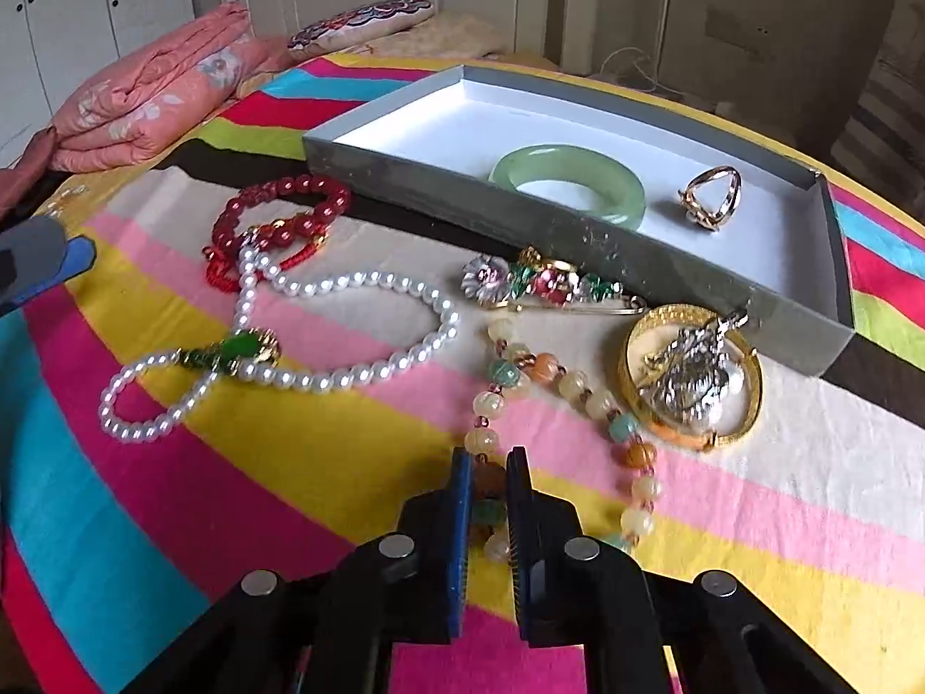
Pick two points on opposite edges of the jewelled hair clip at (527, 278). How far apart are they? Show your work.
Real size ≈ 6.6 cm
Edges: (462, 275), (619, 283)
Apparent size = sqrt((619 - 462)^2 + (283 - 275)^2) = 157 px
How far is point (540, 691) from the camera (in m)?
0.090
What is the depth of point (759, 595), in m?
0.101
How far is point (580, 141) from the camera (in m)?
0.270
